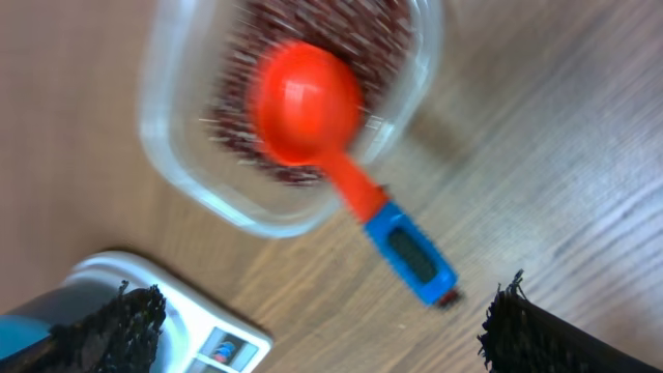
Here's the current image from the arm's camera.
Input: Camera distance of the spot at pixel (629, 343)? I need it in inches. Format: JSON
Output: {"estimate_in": 9.9}
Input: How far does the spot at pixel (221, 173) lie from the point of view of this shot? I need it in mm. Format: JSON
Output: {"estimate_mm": 285}
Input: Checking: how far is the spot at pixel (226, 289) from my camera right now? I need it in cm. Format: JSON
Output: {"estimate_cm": 34.7}
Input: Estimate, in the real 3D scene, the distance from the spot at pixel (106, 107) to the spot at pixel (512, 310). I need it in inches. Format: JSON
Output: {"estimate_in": 12.9}
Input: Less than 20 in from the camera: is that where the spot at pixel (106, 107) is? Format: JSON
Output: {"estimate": true}
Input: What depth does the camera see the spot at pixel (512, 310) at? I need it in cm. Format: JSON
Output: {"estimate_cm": 8.8}
